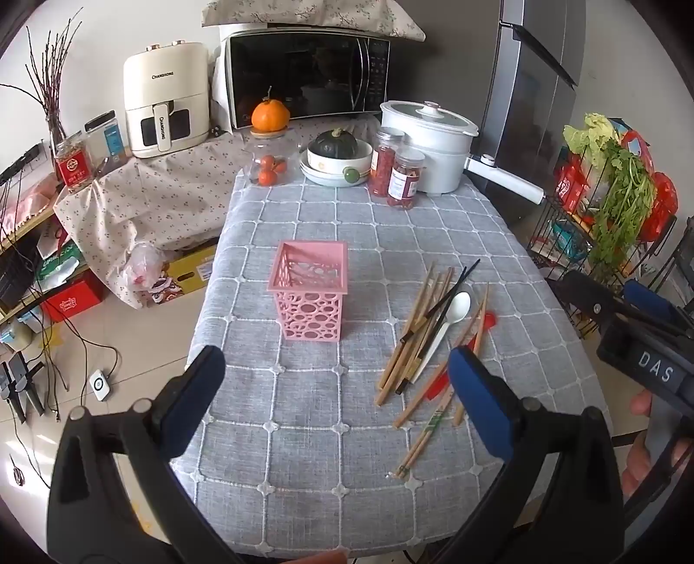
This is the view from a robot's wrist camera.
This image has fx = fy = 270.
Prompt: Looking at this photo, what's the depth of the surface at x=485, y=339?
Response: 321 mm

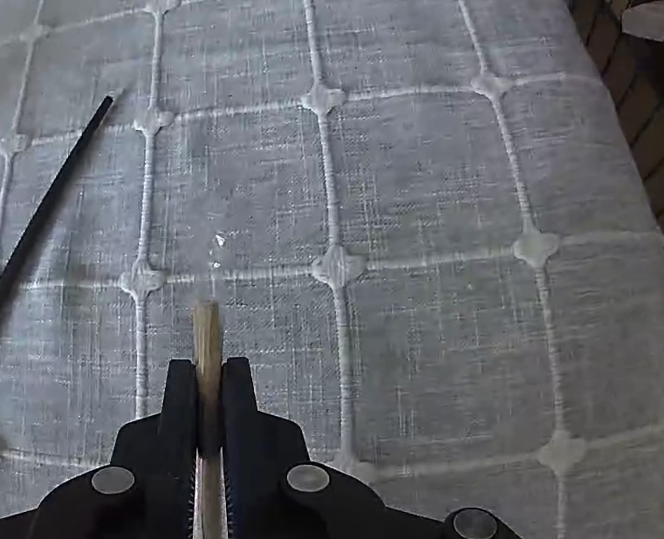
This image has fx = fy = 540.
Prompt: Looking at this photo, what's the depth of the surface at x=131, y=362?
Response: 182 mm

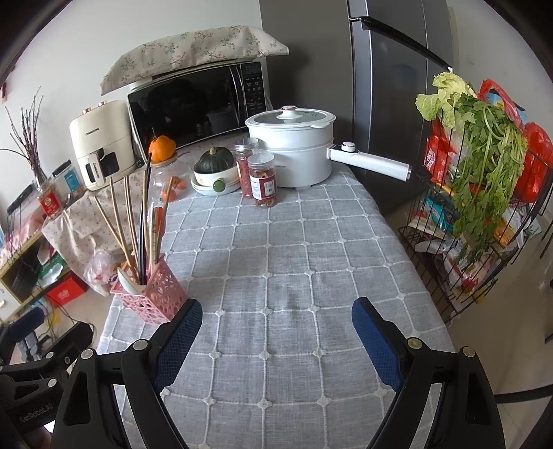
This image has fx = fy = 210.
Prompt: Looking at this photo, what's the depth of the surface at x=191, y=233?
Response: 454 mm

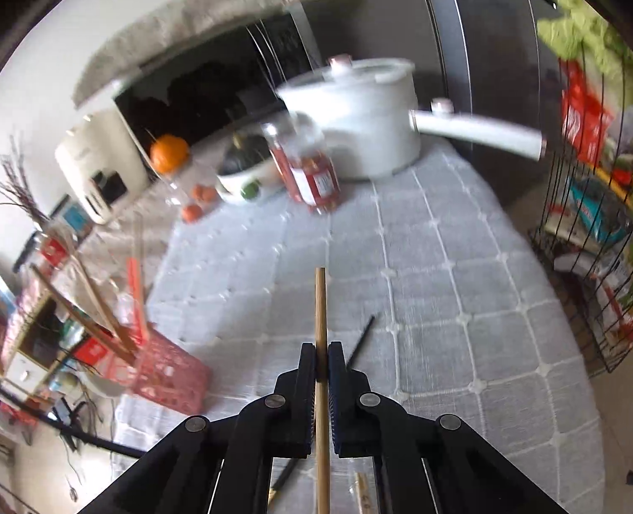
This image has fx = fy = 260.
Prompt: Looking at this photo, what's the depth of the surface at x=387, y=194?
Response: 378 mm

